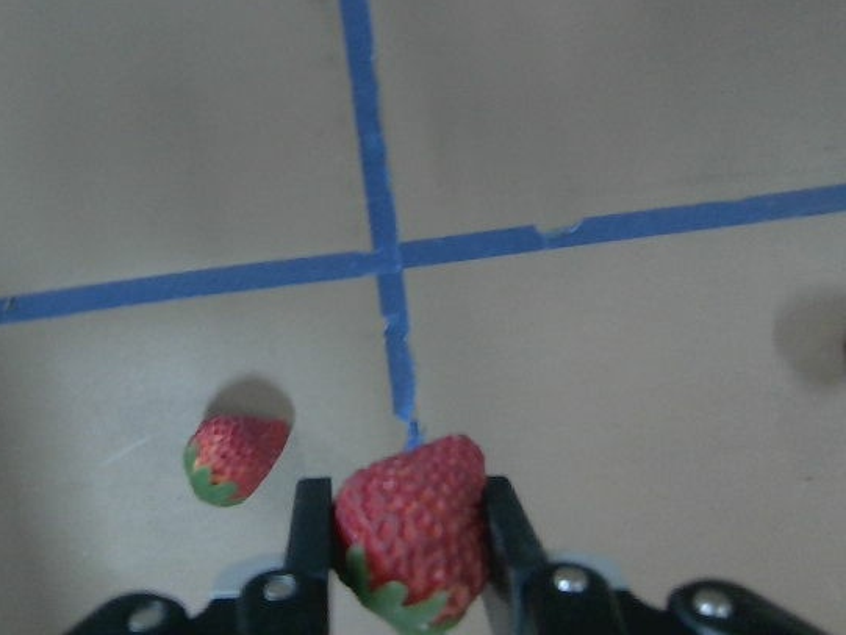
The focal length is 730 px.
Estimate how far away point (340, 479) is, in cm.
27.8
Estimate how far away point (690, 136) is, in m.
0.25
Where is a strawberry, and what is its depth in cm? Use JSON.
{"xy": [410, 521], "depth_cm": 12.9}
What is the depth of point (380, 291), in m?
0.26
